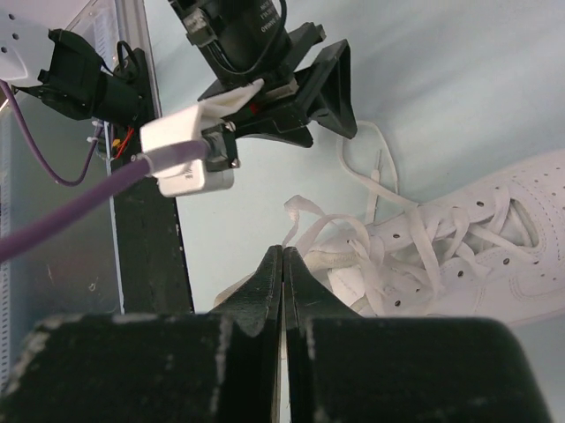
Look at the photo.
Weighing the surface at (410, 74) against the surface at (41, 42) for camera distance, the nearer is the surface at (410, 74).
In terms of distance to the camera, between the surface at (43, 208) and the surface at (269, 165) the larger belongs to the surface at (43, 208).
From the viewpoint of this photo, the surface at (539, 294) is twenty centimetres away.
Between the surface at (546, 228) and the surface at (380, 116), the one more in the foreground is the surface at (546, 228).
